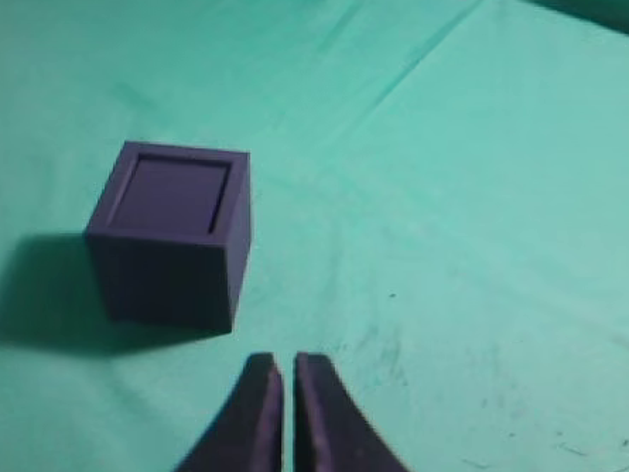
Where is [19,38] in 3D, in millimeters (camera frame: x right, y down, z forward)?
(-284, -190, 653)

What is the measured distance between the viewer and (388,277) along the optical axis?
1.543 feet

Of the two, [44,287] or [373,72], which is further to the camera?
[373,72]

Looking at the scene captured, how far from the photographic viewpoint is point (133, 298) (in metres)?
0.42

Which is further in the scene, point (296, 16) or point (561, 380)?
point (296, 16)

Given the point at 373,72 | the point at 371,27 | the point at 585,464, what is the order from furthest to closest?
1. the point at 371,27
2. the point at 373,72
3. the point at 585,464

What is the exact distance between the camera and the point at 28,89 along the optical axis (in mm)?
601

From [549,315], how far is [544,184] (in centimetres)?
12.4

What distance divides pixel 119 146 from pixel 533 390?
0.35 metres

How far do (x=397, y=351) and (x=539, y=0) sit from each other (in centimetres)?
47.9

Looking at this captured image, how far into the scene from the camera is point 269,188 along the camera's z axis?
52.4 centimetres

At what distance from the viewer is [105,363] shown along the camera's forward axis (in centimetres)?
41.9

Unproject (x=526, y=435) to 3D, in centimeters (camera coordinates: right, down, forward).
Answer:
(11.8, 11.1, 40.0)

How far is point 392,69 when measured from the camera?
2.073 ft

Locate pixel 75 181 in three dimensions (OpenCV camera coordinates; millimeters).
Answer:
(-183, -42, 524)

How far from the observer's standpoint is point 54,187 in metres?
0.52

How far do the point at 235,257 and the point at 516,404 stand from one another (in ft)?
0.60

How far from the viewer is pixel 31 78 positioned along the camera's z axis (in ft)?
2.01

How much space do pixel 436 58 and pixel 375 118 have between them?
4.22 inches

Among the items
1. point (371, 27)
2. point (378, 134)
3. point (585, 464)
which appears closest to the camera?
point (585, 464)

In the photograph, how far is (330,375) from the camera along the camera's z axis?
0.11 m

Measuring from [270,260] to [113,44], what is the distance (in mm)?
311
